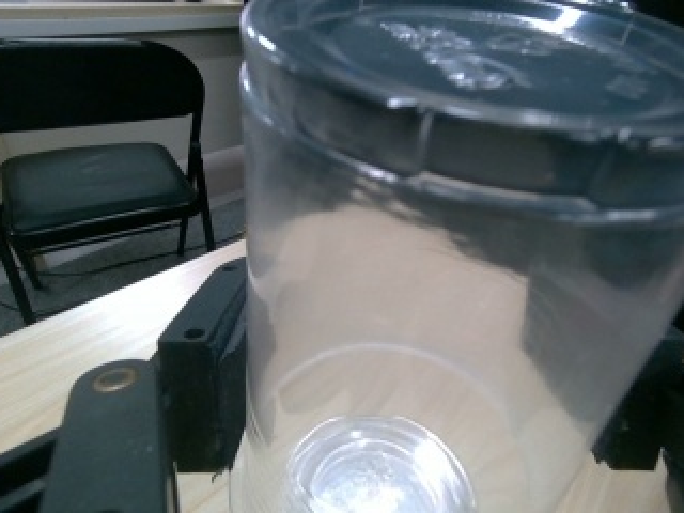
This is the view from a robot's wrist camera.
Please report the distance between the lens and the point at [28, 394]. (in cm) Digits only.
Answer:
33.8
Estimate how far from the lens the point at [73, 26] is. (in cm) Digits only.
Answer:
119.2
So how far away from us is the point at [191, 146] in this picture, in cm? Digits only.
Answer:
107.2
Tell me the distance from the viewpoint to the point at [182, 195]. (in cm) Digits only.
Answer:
106.9
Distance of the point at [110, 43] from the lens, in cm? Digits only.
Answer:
80.5
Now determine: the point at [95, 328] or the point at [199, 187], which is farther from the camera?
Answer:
point at [199, 187]
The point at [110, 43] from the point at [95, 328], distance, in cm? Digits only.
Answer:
62.2
